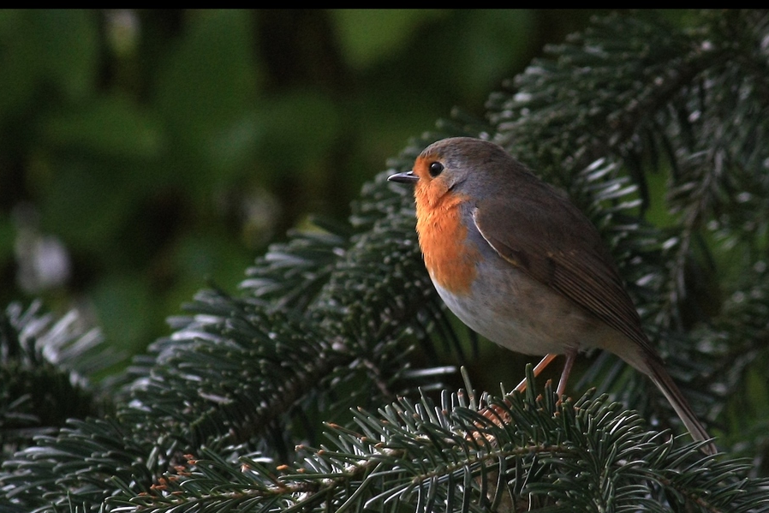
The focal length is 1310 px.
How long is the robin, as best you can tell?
0.128 m
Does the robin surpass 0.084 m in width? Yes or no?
No
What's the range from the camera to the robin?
0.408 m
